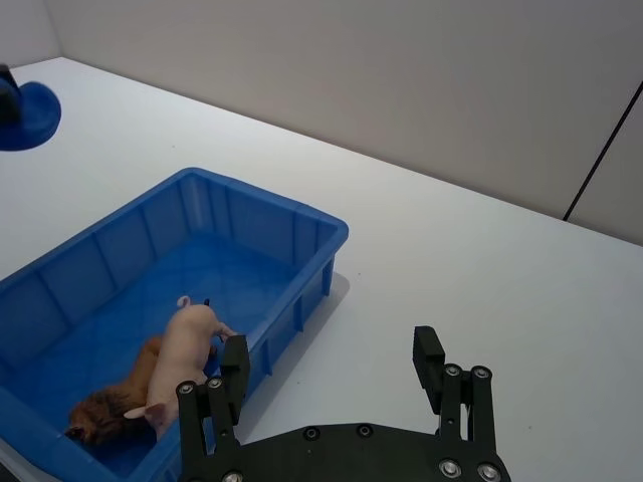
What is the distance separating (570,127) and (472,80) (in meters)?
0.117

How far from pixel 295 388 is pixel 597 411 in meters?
0.228

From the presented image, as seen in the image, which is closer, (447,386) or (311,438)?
(311,438)

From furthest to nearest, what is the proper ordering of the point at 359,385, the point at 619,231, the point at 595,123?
the point at 619,231
the point at 595,123
the point at 359,385

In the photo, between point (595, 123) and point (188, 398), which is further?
point (595, 123)

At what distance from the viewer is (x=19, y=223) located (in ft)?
1.369

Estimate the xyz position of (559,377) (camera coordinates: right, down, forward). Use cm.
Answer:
(19.3, 11.0, 31.7)

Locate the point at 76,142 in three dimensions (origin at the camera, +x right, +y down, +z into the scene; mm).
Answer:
(-341, -140, 552)

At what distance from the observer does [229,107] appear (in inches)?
26.08

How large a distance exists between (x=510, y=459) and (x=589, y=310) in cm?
18.1

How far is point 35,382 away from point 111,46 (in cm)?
66.1

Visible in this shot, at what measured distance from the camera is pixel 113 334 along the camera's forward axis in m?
0.321

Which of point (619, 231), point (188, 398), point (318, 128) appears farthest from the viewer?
point (318, 128)

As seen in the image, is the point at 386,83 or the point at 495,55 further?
the point at 386,83

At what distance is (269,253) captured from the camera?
397 mm

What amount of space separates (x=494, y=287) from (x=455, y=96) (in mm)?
236

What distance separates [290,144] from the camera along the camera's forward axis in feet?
1.922

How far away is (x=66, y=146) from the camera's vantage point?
1.775ft

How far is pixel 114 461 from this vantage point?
0.248 meters

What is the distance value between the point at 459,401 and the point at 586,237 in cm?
41.2

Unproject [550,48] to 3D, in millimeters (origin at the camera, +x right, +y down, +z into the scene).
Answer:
(236, -197, 401)

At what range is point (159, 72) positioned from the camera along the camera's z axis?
69.8 cm

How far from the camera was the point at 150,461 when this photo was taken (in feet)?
0.617
